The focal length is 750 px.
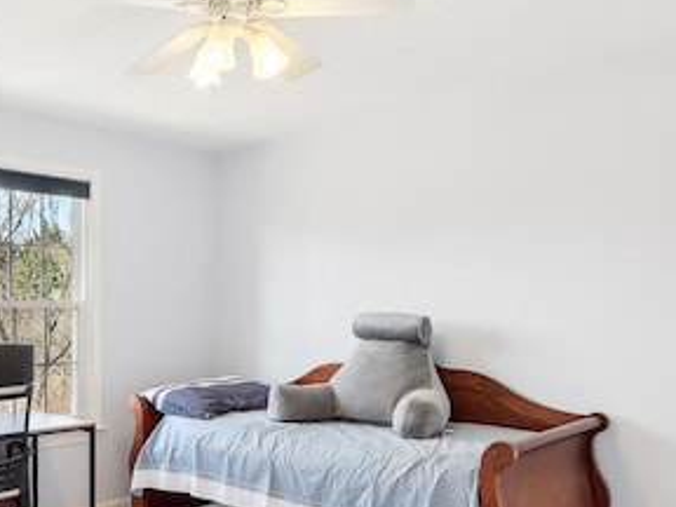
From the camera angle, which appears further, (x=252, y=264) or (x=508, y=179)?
(x=252, y=264)

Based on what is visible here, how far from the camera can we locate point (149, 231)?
477 centimetres

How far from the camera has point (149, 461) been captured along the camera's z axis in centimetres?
398

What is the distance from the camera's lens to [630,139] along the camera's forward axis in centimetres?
374

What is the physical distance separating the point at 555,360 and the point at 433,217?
3.30 feet

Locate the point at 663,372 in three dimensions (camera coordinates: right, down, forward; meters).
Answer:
(1.40, 0.54, 3.57)

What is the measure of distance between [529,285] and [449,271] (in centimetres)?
44

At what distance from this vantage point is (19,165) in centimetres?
402

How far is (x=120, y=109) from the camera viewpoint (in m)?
4.10

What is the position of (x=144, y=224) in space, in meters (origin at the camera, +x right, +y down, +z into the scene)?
(-1.25, -0.19, 4.74)

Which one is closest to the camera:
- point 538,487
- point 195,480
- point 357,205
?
point 538,487

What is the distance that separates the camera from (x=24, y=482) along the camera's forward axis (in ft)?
10.4

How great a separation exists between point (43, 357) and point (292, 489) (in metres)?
1.79

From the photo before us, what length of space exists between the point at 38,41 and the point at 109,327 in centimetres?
196

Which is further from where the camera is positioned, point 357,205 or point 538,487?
point 357,205

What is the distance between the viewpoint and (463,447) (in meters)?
3.30

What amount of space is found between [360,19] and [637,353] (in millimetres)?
1930

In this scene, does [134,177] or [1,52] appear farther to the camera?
[134,177]

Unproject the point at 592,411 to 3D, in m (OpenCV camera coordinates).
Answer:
(1.16, 0.75, 3.72)

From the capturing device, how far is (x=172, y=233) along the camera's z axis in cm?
493

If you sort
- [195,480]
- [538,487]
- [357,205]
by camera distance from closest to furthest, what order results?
[538,487] → [195,480] → [357,205]

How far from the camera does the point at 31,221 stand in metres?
4.18

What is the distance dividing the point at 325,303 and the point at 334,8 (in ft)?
8.42
